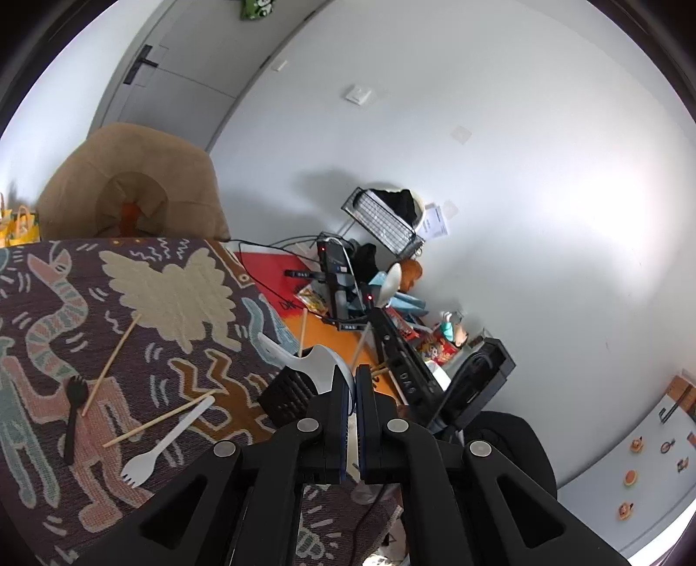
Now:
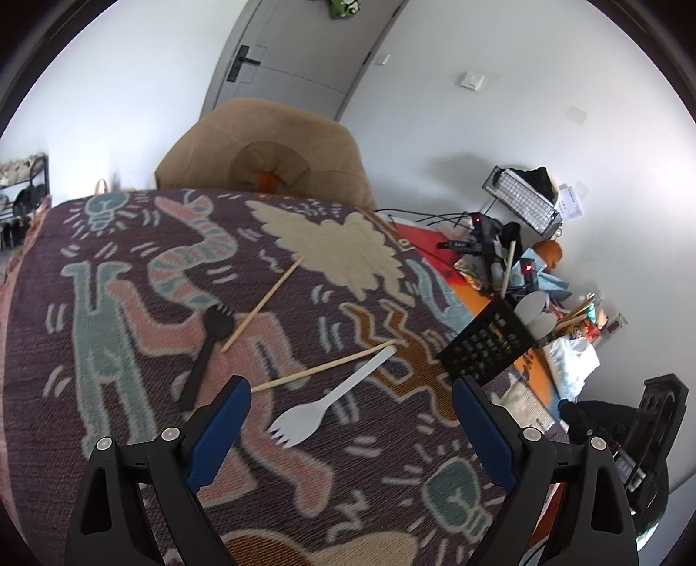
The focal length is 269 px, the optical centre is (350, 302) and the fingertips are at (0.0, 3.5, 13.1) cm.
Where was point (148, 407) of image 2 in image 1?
[47, 464]
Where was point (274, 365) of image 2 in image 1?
[118, 423]
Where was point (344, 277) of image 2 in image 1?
[175, 330]
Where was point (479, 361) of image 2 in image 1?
[299, 401]
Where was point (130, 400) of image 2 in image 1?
[36, 460]
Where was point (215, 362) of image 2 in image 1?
[79, 425]
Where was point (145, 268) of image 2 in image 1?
[23, 341]
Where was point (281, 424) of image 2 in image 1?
[128, 470]
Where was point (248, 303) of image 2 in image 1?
[96, 369]
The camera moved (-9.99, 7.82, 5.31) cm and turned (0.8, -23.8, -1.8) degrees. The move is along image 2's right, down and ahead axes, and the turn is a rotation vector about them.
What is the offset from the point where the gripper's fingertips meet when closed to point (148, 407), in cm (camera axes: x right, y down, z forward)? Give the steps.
In image 1: (47, 464)
Lens distortion: too large to triangulate
Estimated depth ≈ 14.9 cm
Right of the camera ≈ -15.3 cm
Down from the camera ≈ 7.9 cm
Offset = (right, down, depth) − fingertips = (-15.3, 7.9, 14.9) − (0.0, 3.5, 13.1) = (-15.3, 4.4, 1.8) cm
If I closed now, would that point be between the fingertips? no
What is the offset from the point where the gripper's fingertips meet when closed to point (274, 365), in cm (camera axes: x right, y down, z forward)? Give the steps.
In image 1: (118, 423)
Lens distortion: too large to triangulate
Estimated depth ≈ 23.2 cm
Right of the camera ≈ -6.9 cm
Down from the camera ≈ 5.6 cm
Offset = (right, down, depth) − fingertips = (-6.9, 5.6, 23.2) − (0.0, 3.5, 13.1) = (-6.9, 2.1, 10.1) cm
If I closed now, would that point be between the fingertips? no
